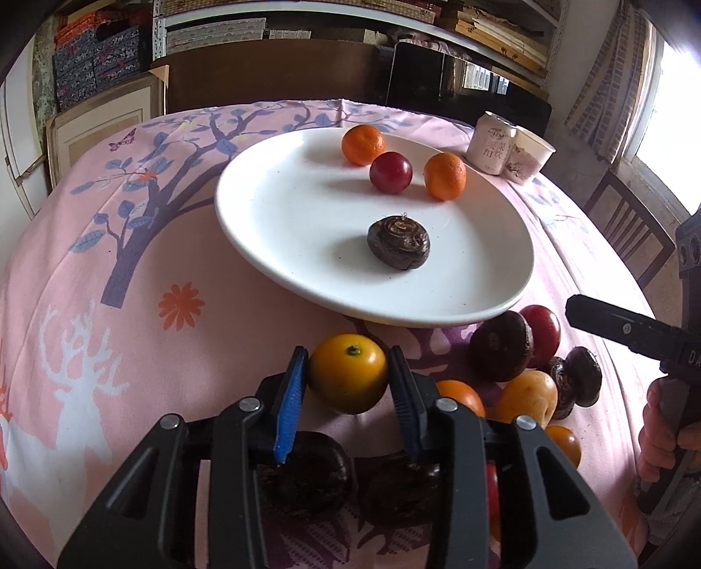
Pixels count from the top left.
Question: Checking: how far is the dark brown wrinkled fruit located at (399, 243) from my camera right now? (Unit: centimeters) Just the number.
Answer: 16.1

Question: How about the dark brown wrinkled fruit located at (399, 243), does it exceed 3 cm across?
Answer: Yes

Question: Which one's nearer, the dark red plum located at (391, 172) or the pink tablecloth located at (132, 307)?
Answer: pink tablecloth

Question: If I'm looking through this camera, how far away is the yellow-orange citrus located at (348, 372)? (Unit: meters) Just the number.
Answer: 0.101

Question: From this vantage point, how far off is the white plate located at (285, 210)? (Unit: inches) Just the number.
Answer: 7.8

